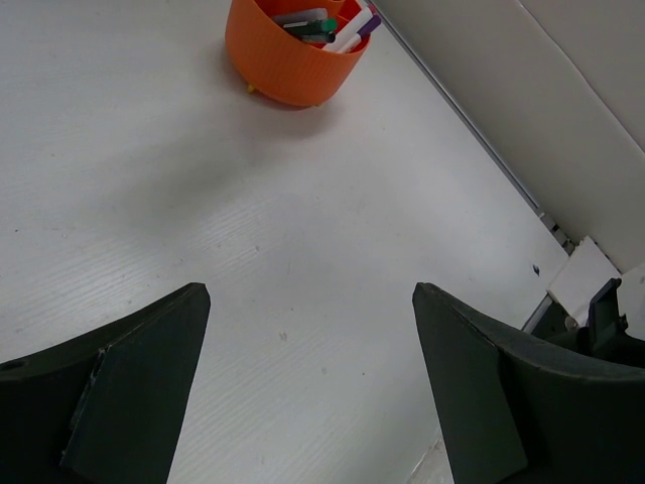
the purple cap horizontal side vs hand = Right
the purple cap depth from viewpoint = 0.420 meters
